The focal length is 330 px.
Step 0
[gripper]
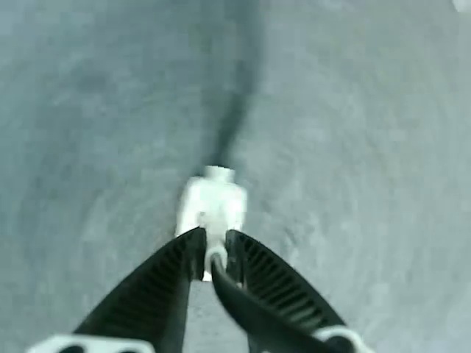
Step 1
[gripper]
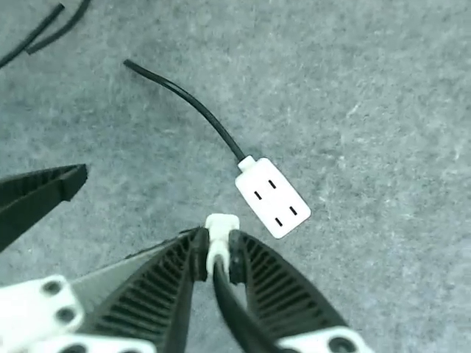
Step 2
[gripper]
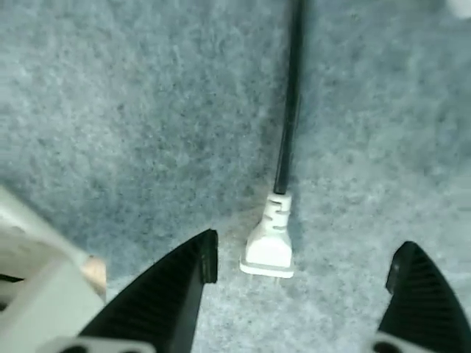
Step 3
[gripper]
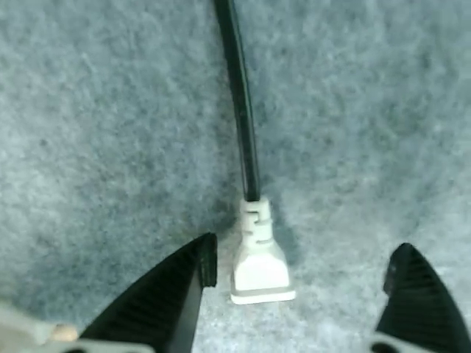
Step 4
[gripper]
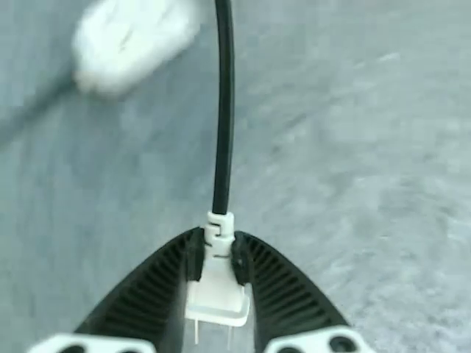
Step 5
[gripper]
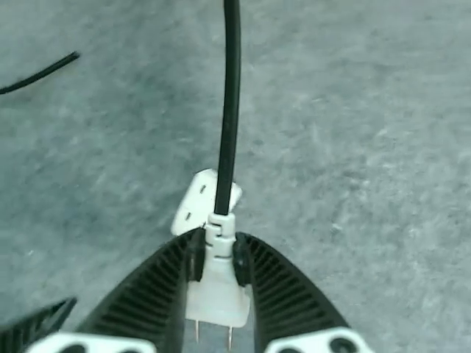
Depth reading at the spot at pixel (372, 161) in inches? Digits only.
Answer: 8.4
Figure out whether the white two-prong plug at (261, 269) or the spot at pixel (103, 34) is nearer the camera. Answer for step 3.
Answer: spot at pixel (103, 34)
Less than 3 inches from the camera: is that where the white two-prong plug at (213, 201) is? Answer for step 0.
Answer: no
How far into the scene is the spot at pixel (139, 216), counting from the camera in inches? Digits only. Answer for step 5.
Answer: 9.6
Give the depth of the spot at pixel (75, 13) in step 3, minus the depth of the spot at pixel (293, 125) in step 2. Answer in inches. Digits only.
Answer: -1.4
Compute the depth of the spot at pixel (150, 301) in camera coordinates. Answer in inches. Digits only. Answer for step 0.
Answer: 3.4
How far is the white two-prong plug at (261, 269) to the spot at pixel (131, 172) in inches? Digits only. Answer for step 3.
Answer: 2.2
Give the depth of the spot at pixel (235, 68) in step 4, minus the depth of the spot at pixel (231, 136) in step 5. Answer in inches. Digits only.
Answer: 1.9
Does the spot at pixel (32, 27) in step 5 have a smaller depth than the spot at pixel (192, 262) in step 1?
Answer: no
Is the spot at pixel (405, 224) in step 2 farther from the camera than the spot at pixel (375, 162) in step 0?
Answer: no
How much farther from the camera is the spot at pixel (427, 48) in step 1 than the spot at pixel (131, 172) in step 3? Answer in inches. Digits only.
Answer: 4.1
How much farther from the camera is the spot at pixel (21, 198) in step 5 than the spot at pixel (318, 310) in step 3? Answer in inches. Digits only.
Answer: 4.9
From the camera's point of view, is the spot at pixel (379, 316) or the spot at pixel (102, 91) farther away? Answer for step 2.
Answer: spot at pixel (379, 316)
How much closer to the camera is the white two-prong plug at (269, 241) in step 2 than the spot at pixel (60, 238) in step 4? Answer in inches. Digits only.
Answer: 1.2
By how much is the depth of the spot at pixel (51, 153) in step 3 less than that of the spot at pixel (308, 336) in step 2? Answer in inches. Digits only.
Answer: 2.7
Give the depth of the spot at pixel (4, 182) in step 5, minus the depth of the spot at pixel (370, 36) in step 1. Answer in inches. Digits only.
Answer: 1.7
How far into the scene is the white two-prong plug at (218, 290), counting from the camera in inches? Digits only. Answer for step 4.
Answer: 5.0
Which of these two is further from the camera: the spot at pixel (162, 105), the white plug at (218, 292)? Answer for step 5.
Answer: spot at pixel (162, 105)
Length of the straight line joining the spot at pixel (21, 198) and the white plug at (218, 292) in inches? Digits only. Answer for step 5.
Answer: 8.4
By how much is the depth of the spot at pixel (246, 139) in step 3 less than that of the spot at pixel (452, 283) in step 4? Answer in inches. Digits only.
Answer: 2.9
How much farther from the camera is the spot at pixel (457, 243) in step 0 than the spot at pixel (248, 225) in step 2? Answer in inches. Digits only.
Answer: 2.6
